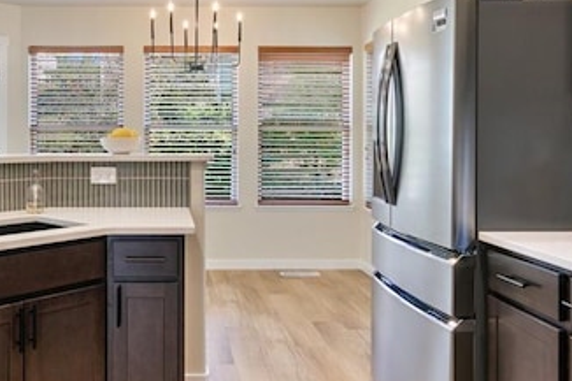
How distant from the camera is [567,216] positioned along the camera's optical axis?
8.23 ft

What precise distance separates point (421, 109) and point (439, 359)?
40.5 inches

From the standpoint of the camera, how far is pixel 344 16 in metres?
5.70

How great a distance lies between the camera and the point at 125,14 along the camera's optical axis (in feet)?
17.2

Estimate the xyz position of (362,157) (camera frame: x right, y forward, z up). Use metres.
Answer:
(0.71, 5.78, 0.34)

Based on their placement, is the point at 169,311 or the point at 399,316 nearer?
the point at 169,311

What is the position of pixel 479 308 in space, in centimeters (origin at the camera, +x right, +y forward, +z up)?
(73, 247, -45)

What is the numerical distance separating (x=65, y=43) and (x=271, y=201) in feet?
8.41

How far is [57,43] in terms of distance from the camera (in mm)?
5153

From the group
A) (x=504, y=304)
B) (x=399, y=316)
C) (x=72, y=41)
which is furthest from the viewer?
(x=72, y=41)

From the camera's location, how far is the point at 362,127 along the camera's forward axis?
577 cm

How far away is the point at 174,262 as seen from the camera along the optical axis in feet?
7.77

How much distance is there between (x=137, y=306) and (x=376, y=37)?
73.6 inches

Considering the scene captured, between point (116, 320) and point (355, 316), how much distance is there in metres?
2.46

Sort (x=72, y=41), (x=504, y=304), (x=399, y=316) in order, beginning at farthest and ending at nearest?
1. (x=72, y=41)
2. (x=399, y=316)
3. (x=504, y=304)

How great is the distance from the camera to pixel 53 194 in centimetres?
276

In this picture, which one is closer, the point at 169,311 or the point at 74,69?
the point at 169,311

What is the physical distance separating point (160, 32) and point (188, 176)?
2933 mm

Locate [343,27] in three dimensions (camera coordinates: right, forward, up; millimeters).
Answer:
(542, 5713, 1626)

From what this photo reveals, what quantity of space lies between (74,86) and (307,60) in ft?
7.66

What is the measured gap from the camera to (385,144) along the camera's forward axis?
290 cm

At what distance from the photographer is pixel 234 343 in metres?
3.75

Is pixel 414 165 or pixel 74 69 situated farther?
pixel 74 69
